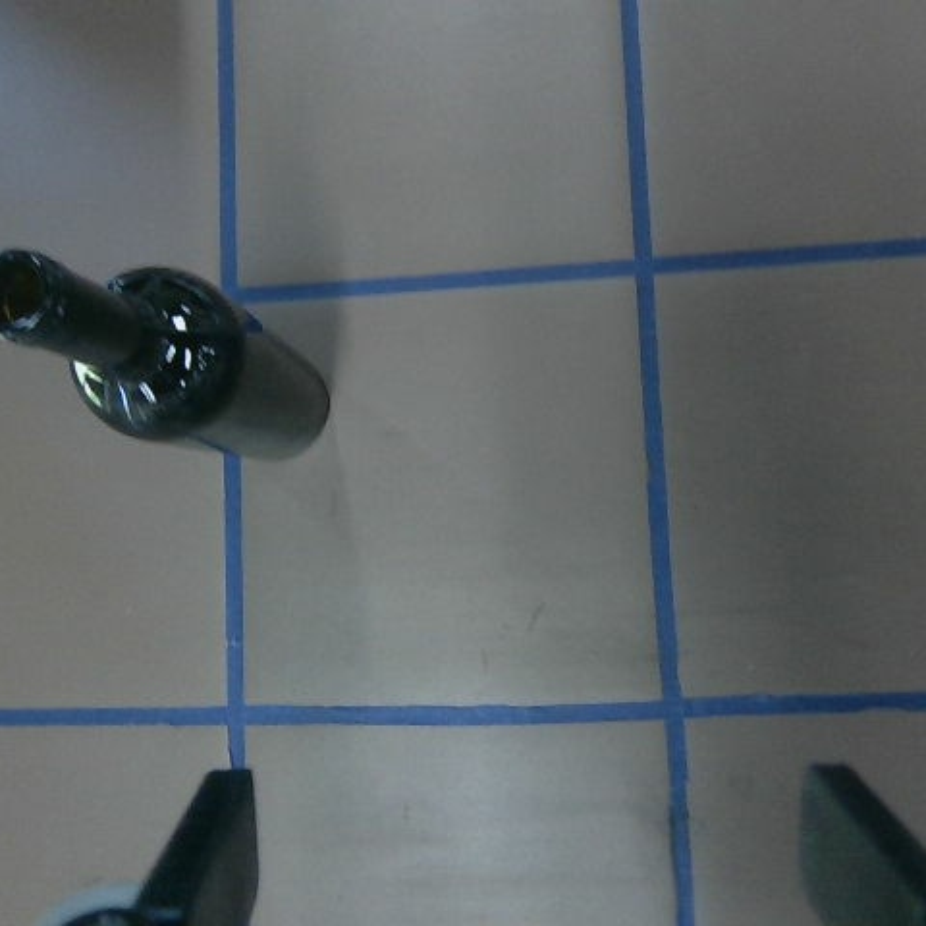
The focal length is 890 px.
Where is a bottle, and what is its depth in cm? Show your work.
Pixel: (170, 361)
Edges: (135, 437), (163, 269)
Size in pixels = √((163 − 135)² + (437 − 269)²) = 170 px
True size ≈ 6.7 cm
Distance from the camera = focal length × true size / size in pixels = 890 × 6.7 / 170 = 35.1 cm
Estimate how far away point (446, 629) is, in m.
0.496
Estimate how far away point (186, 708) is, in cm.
50.8
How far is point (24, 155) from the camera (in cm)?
54.9
